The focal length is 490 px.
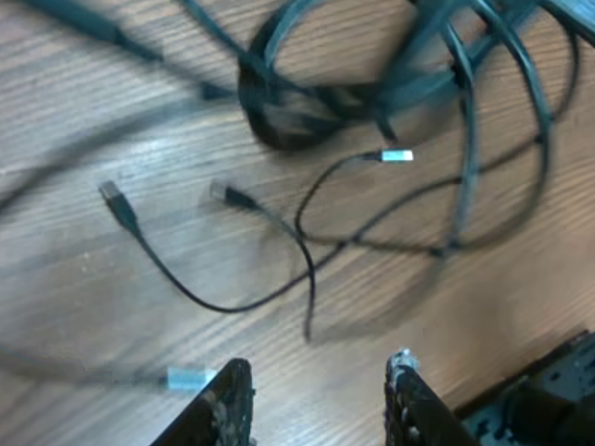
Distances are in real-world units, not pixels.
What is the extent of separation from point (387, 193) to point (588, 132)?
31.6 cm

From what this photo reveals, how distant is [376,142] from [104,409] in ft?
1.13

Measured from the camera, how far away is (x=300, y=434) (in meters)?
0.46

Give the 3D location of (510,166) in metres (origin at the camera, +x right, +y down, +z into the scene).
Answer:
(0.251, -0.066, 0.557)

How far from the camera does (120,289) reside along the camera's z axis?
16.19 inches

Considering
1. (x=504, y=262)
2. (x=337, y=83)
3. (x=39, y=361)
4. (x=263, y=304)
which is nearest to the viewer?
(x=39, y=361)

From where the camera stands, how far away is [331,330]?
0.47 metres

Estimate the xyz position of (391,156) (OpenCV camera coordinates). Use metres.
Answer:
(0.099, -0.070, 0.503)

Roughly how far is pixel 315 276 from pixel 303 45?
8.86 inches

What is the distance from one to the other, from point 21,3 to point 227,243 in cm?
25.1

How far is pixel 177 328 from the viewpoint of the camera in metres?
0.42

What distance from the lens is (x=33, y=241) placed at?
39.1 centimetres

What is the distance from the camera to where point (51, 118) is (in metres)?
0.40

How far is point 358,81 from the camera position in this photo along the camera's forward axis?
19.36 inches

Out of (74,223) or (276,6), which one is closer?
(74,223)

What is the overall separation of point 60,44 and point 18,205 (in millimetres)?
134

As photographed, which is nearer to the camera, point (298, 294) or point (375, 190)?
point (298, 294)

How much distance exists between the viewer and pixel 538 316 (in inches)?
22.26

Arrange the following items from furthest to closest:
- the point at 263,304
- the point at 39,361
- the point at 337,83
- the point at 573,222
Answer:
1. the point at 573,222
2. the point at 337,83
3. the point at 263,304
4. the point at 39,361

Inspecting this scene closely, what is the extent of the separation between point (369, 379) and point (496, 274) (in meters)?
0.19

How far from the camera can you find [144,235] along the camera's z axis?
1.374 feet

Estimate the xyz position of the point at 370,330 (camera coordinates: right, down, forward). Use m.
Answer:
(0.074, 0.108, 0.488)
